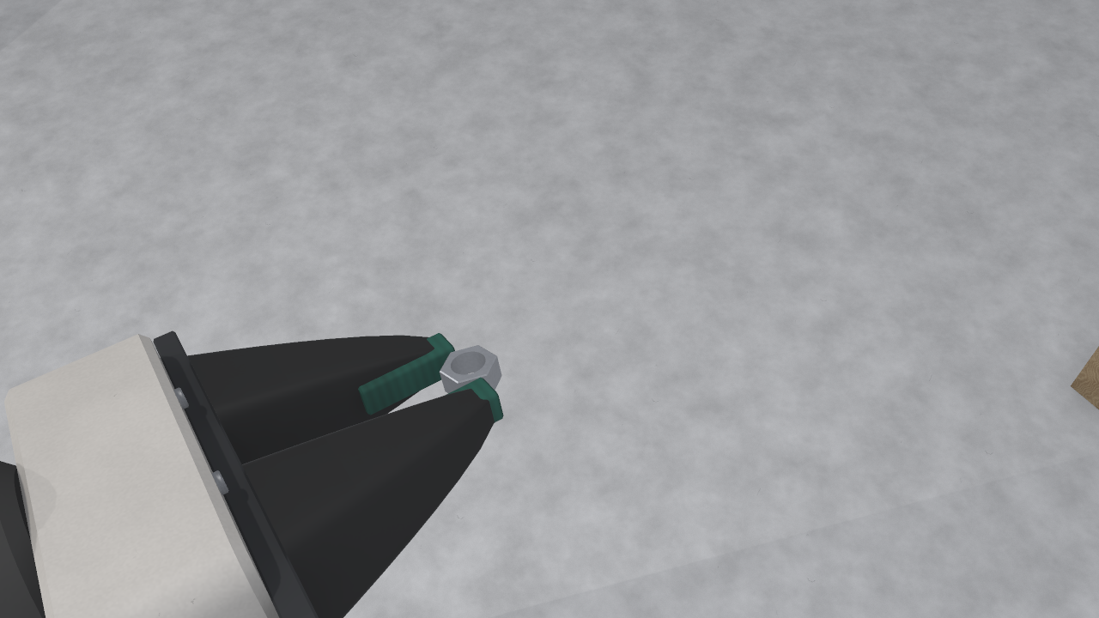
- real distance pixel (901, 539) to the nut near (469, 364) (cm): 114
- depth at pixel (901, 539) (cm): 125
- camera range to the nut near (469, 364) (cm): 25
- line length pixel (406, 538) to pixel (88, 481) (cm): 7
- pixel (962, 152)–pixel (615, 430) distance (cm): 83
